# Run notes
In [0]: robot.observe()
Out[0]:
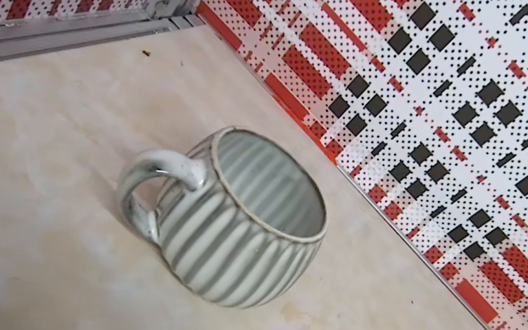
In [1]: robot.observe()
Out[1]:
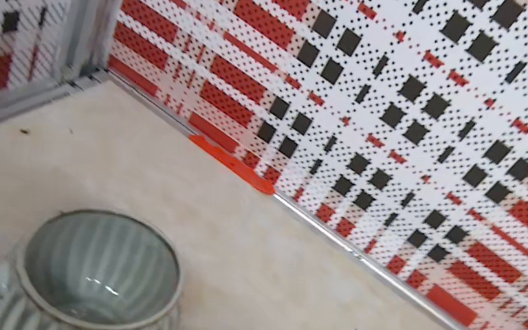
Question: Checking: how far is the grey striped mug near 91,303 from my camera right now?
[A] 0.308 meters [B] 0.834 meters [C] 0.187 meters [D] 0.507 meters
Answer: A

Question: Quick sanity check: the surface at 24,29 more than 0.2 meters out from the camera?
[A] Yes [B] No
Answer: A

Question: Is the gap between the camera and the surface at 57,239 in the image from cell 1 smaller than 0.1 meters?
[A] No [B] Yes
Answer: A

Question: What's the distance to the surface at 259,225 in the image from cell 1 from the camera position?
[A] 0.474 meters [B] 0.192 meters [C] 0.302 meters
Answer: A

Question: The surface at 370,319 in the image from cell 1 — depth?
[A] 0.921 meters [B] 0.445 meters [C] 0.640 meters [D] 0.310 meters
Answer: B

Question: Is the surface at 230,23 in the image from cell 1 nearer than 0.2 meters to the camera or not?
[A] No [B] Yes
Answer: A

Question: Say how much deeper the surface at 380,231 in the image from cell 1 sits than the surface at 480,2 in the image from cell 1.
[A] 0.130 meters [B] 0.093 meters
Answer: A

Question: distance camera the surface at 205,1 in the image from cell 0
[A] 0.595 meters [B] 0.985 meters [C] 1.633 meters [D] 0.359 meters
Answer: A

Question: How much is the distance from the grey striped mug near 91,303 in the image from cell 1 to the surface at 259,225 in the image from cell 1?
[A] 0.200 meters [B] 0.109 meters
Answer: A

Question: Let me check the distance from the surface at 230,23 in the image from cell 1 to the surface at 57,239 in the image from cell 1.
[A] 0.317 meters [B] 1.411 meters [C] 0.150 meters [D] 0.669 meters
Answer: A

